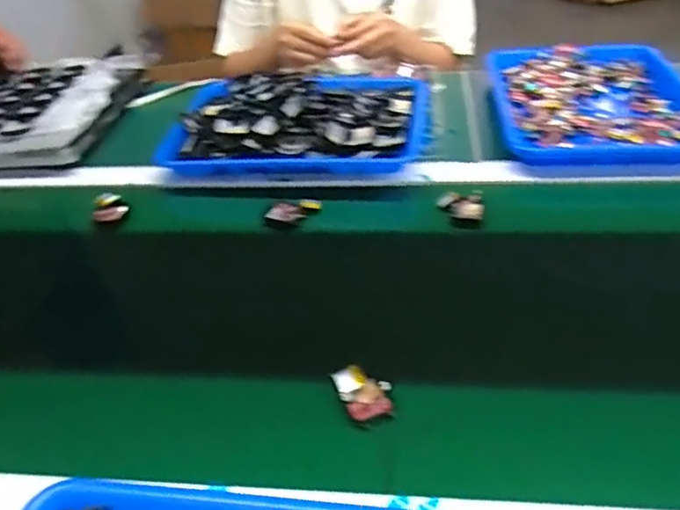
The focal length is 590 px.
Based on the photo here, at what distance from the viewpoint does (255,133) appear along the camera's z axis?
72.1 centimetres

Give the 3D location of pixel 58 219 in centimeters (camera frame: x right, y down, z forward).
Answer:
(-52.9, -6.7, 110.7)

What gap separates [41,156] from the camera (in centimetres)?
74.3

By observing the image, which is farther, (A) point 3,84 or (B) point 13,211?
(B) point 13,211

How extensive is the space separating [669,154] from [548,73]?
229 mm

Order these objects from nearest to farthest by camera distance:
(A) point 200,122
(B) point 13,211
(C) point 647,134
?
(C) point 647,134 < (A) point 200,122 < (B) point 13,211

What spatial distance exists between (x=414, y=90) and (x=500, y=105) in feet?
0.389

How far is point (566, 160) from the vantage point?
69.8 cm

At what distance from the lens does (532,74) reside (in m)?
0.835

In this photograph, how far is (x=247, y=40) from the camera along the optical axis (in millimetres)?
1093

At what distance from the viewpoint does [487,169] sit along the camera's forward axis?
2.299 feet

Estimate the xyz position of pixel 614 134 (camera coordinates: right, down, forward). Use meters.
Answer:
(0.331, -0.146, 0.711)

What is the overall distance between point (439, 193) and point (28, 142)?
1.697 ft

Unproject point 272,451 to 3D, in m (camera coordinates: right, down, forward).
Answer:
(-0.059, 0.171, 0.513)

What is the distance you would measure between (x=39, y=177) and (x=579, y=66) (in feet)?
2.497

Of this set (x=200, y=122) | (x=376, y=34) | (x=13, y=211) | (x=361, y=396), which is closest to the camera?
(x=361, y=396)

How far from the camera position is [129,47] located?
234.0cm

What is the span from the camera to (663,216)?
0.632 metres

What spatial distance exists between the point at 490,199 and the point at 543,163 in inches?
3.70

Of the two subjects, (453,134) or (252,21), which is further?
(252,21)

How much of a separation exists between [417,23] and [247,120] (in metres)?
0.439

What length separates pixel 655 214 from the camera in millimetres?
636

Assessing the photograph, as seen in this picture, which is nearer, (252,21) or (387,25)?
(387,25)
